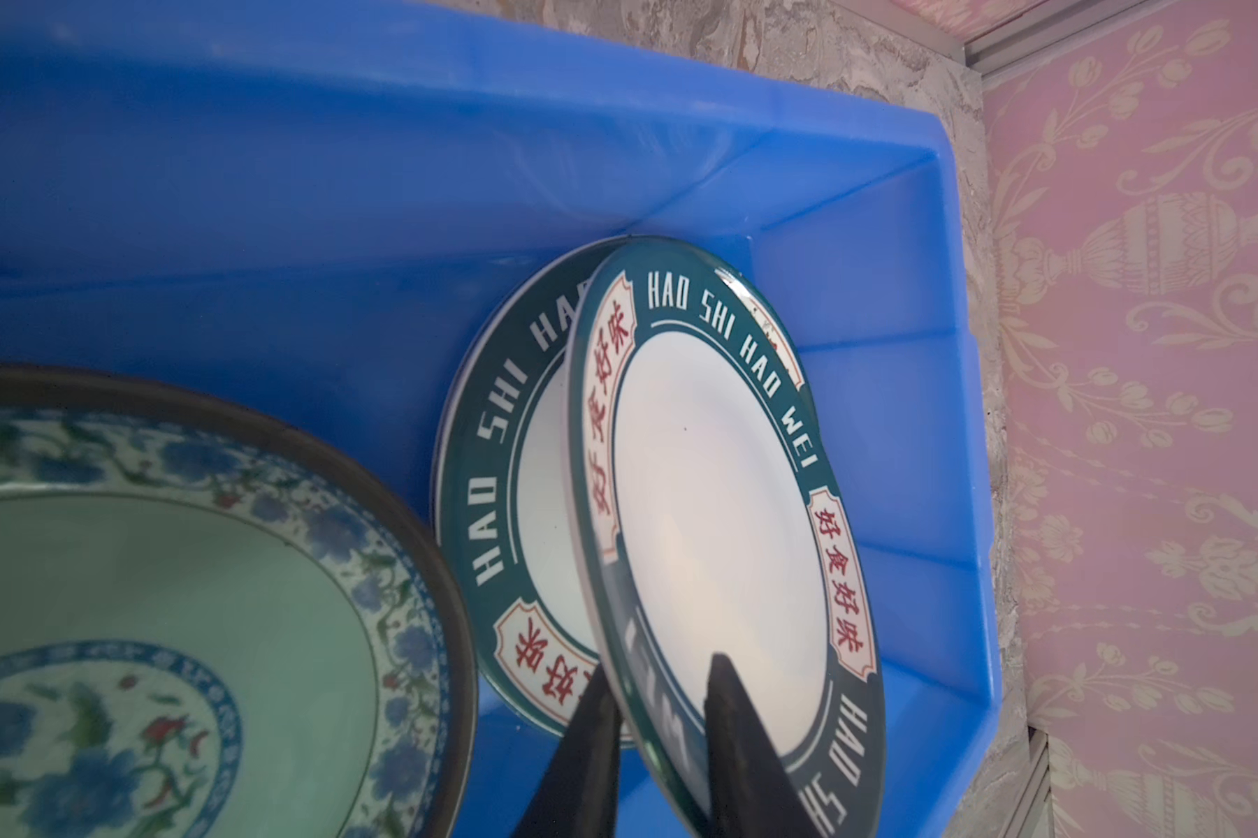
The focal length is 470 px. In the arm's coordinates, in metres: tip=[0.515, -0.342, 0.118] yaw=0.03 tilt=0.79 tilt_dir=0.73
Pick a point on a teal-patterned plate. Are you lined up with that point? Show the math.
Teal-patterned plate: pixel (182, 580)
Spot straight below the gripper: (520, 581)
Offset right in the image ~ -0.075 m
Offset up in the image ~ 0.018 m
Image right, in the arm's axes = (cos(yaw), sin(yaw)) = (cos(0.03), sin(0.03)) = (1.000, 0.030)
Image up, in the arm's axes = (-sin(yaw), cos(yaw)) = (-0.030, 1.000)
Move = offset right * image right + offset up * image up = -0.075 * (1.000, 0.030) + 0.018 * (-0.030, 1.000) = (-0.076, 0.016) m
Target = tip + move = (0.515, -0.342) + (-0.076, 0.016) = (0.439, -0.326) m
Distance to move = sqrt((-0.076)**2 + 0.016**2) = 0.078 m
Lined up (within 0.02 m)? 0.078 >= 0.02, so no
